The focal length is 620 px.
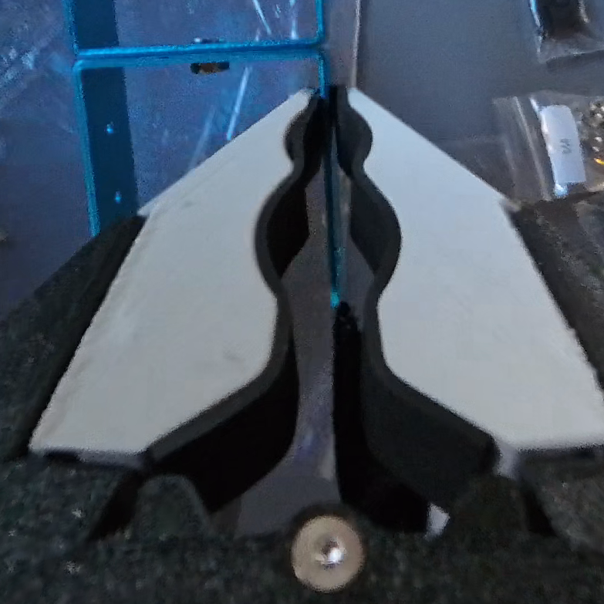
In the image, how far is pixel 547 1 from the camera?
213 mm

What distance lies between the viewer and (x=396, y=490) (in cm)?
21.7

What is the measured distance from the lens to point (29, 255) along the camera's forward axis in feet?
0.64

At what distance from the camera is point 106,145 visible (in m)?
0.14

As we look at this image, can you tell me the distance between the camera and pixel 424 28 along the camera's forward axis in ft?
0.68

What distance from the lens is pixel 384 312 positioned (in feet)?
0.27

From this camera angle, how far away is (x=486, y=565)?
0.06 m

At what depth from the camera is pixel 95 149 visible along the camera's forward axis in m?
0.14
